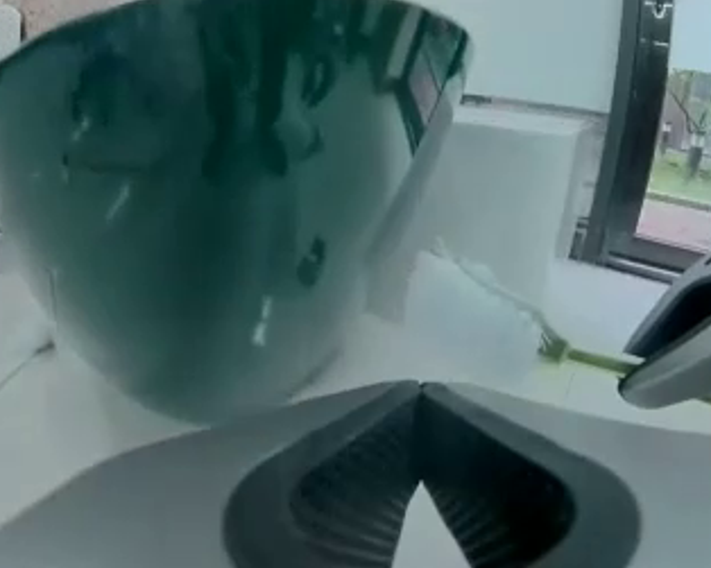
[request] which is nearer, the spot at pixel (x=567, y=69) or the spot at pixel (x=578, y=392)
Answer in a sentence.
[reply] In the depth comparison of the spot at pixel (x=567, y=69) and the spot at pixel (x=578, y=392), the closer one is the spot at pixel (x=578, y=392).
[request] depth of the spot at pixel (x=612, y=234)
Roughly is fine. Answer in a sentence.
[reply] The spot at pixel (x=612, y=234) appears at a camera distance of 1425 mm.
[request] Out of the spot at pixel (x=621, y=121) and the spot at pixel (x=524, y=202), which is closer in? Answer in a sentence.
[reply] Of the spot at pixel (x=621, y=121) and the spot at pixel (x=524, y=202), the lower depth value goes to the spot at pixel (x=524, y=202).
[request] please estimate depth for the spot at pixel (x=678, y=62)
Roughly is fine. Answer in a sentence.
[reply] In this image, the depth of the spot at pixel (x=678, y=62) is roughly 852 mm.
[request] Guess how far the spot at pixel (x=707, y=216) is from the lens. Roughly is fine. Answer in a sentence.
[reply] The range from the camera to the spot at pixel (x=707, y=216) is 1149 mm.
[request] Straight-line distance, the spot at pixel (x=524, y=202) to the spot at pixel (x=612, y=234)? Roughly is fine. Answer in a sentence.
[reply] Taking depth into account, the spot at pixel (x=524, y=202) and the spot at pixel (x=612, y=234) are 1095 mm apart.
